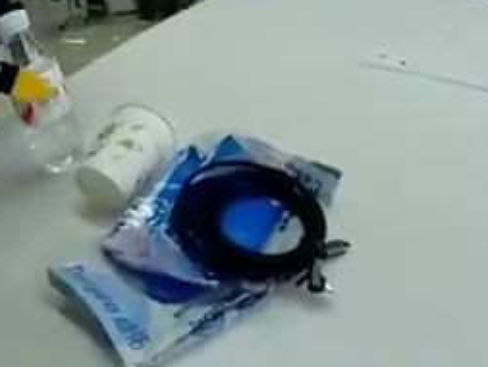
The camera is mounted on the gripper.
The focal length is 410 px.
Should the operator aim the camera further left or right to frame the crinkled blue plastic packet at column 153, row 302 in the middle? Left.
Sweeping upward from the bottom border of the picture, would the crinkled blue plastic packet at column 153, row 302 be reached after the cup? No.
